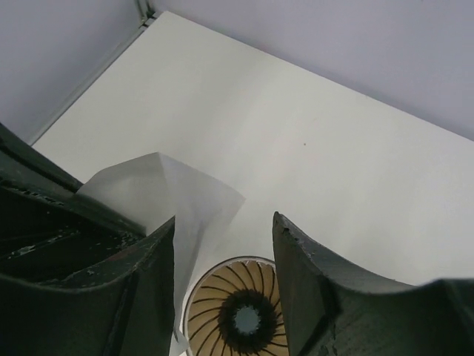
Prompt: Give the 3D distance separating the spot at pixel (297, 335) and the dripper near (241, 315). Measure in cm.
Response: roughly 22.7 cm

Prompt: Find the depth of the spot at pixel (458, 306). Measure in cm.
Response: That's 3.2 cm.

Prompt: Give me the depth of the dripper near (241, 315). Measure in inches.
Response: It's about 11.7 in away.

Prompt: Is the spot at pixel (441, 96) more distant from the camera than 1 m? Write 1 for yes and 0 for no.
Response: 0

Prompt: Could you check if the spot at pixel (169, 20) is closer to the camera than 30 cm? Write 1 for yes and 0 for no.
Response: 0

